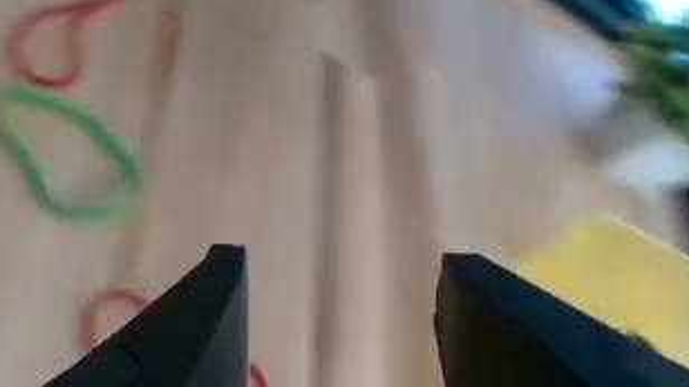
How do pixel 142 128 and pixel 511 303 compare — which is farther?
pixel 142 128

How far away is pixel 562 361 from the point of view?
0.072m

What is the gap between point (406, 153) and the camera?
439 mm

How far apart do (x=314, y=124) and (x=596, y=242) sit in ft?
0.561

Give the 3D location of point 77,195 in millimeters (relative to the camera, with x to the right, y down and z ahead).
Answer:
(-107, 1, 284)

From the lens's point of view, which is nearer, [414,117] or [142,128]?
[142,128]

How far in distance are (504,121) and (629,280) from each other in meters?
0.135

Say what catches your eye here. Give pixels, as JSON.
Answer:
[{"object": "small green rubber band", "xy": [65, 150]}]

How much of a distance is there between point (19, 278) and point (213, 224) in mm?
91

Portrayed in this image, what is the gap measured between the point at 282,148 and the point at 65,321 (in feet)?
0.488

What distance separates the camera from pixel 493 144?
1.672ft

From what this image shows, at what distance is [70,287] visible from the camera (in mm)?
266

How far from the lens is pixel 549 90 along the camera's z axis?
0.601 m

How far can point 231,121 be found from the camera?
1.165 ft

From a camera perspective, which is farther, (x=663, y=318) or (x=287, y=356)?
(x=663, y=318)

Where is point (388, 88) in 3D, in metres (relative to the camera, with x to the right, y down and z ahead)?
(0.026, -0.066, 0.456)

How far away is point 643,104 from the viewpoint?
0.550 metres

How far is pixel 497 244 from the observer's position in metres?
0.458
